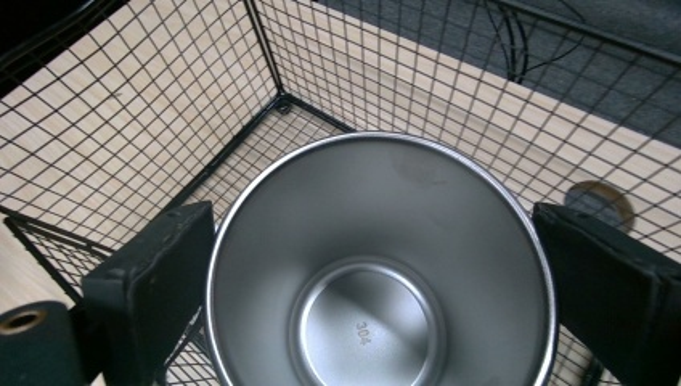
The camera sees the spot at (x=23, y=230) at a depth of 195 mm.
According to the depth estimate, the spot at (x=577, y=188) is 272 mm from the camera.
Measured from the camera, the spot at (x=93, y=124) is 347 mm away.
